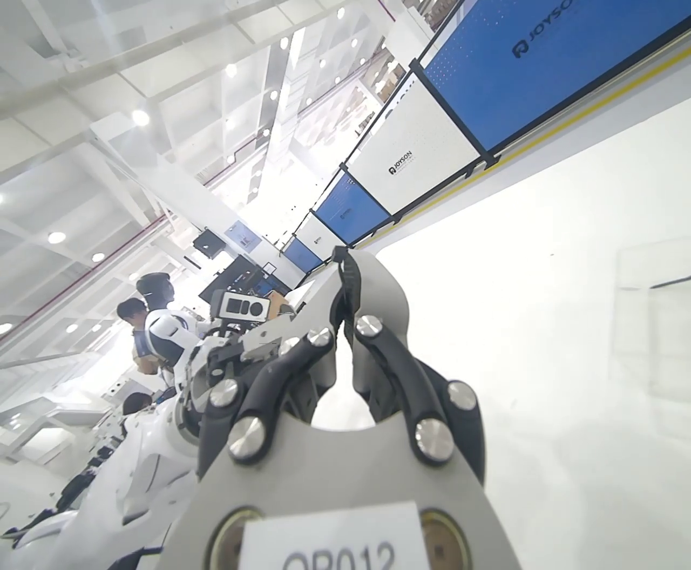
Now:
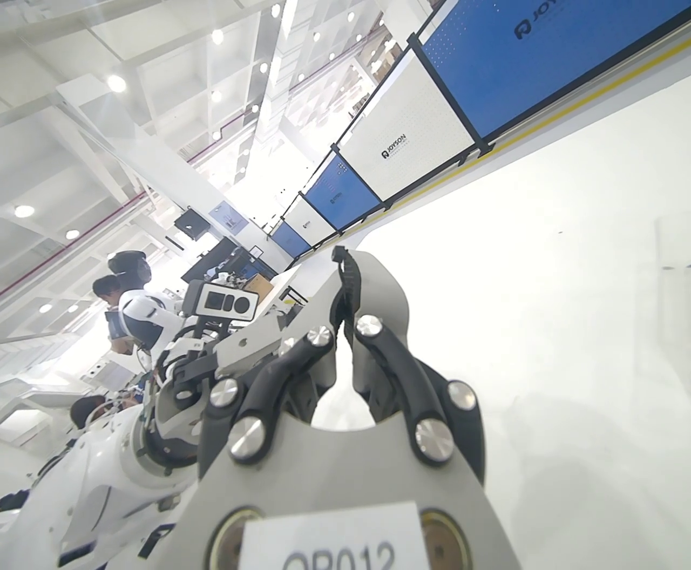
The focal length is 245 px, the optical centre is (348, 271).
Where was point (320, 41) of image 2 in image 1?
[326, 67]
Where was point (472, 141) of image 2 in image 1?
[477, 154]
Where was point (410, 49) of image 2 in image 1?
[413, 73]
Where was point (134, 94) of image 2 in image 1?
[156, 126]
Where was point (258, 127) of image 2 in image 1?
[269, 149]
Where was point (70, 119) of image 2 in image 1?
[100, 151]
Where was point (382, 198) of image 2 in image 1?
[391, 212]
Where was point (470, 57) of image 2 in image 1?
[470, 77]
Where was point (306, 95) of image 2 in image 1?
[314, 117]
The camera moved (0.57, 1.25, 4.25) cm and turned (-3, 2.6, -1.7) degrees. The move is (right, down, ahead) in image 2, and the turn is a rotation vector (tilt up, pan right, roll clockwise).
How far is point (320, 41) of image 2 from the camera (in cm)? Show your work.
Match in image 1: (326, 67)
Lens distortion: small
Corrected for the turn = (326, 67) rotated by (3, -2.6, 1.7) degrees = (320, 42)
Parallax in y = 42 - 41 = 1 px, too small to triangulate
Depth by eye ≈ 588.1 cm
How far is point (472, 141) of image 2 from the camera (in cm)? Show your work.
Match in image 1: (477, 154)
Lens distortion: small
Corrected for the turn = (477, 154) rotated by (3, -2.6, 1.7) degrees = (470, 145)
Parallax in y = 145 - 141 = 4 px, too small to triangulate
Depth by eye ≈ 217.1 cm
